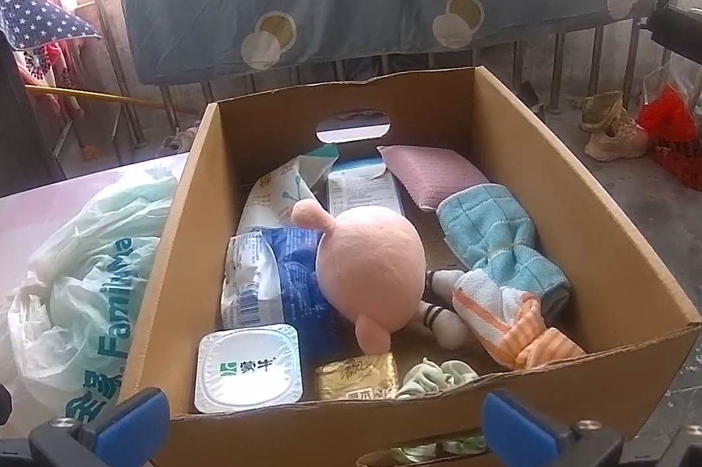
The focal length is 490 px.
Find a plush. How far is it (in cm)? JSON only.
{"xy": [373, 277], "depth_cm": 32.8}
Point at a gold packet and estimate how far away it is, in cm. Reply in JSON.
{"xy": [356, 374], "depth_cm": 31.2}
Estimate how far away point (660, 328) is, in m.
0.221
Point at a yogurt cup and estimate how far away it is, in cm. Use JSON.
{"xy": [250, 366], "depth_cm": 29.0}
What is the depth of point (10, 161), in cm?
86.1
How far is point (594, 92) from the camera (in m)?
1.435
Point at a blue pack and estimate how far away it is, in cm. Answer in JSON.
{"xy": [270, 277], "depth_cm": 36.2}
